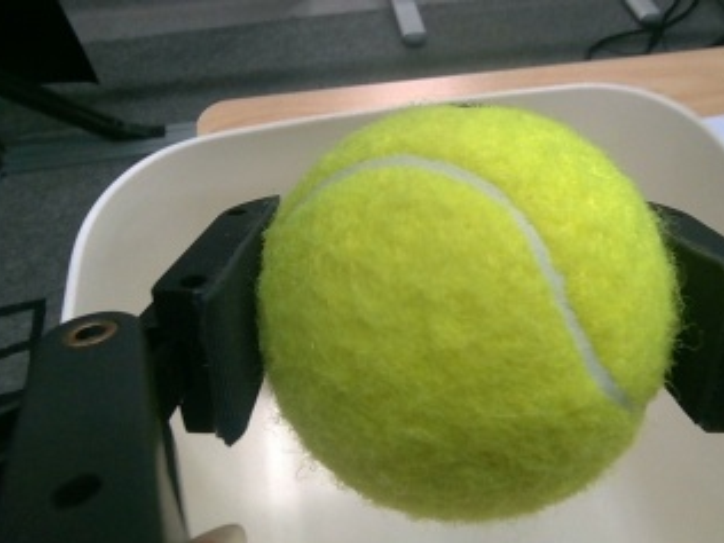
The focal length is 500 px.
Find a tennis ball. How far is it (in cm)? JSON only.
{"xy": [468, 285], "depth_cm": 4.9}
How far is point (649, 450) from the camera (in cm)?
21.4
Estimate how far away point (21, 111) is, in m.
1.218
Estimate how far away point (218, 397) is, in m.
0.077
